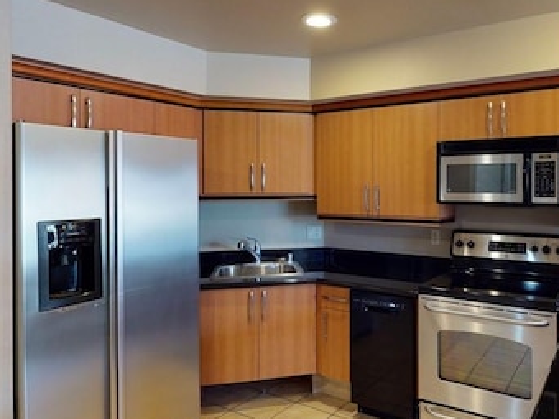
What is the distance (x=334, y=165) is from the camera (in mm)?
3166

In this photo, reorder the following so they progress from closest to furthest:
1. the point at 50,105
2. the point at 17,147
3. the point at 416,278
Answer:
the point at 17,147 < the point at 50,105 < the point at 416,278

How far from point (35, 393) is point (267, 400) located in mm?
1542

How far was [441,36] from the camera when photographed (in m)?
2.49

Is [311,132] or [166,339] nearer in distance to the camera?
[166,339]

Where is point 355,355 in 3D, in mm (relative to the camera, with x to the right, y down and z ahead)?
(510, 941, 2928)

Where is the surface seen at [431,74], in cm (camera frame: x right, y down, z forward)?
(91, -80, 255)

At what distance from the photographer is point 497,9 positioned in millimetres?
2076

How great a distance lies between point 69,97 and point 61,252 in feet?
2.75

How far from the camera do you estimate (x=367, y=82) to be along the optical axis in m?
2.85

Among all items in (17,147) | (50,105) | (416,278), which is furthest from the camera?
(416,278)

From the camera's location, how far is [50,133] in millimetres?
2195

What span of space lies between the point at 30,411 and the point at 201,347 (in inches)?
41.2

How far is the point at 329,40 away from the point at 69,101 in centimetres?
145

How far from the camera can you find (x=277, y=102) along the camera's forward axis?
3218 mm

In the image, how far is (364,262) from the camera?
340cm

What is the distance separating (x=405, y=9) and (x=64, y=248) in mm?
1970

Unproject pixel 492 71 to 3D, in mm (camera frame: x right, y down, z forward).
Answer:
(1172, -761, 2292)

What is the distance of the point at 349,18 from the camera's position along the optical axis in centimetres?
236

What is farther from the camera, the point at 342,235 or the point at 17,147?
the point at 342,235

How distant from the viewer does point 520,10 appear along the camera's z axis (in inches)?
81.5

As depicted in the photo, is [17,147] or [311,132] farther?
[311,132]

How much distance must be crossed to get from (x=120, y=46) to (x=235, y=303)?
1683 mm
